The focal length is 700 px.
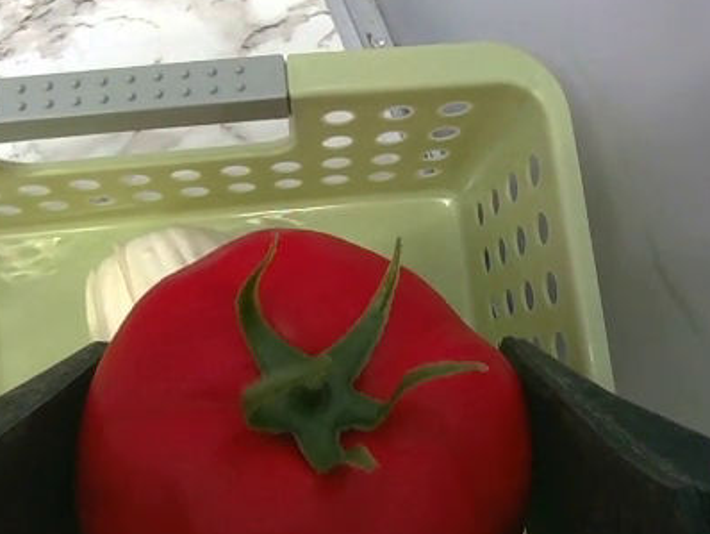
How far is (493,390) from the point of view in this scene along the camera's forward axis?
115 mm

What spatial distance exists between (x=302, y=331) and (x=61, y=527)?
0.053m

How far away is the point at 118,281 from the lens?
0.188m

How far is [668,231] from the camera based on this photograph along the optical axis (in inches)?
6.47

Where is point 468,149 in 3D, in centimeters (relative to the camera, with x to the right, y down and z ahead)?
(3.3, -3.4, 20.3)

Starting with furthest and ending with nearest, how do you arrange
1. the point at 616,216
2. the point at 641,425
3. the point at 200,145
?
the point at 200,145 → the point at 616,216 → the point at 641,425

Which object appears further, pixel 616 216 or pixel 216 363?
pixel 616 216

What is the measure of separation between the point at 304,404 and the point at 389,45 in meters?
0.201

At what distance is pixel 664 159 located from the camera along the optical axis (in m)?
0.156

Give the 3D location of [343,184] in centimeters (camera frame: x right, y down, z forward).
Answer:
(-0.4, -2.6, 22.4)

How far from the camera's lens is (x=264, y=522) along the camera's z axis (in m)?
0.095

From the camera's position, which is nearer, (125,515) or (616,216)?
(125,515)

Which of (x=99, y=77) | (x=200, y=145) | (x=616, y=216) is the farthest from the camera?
(x=200, y=145)

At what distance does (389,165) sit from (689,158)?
8.7 cm

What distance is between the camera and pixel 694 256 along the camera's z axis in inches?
6.24

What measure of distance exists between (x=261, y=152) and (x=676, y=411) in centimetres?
13.2

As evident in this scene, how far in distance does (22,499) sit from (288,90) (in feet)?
0.336

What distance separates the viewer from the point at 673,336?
0.177 metres

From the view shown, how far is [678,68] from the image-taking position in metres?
0.141

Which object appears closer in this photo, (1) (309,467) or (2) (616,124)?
(1) (309,467)

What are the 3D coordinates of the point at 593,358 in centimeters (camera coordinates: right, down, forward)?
(5.3, 2.0, 15.8)

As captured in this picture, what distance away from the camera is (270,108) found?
0.165m

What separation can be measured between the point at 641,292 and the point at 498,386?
0.086 m
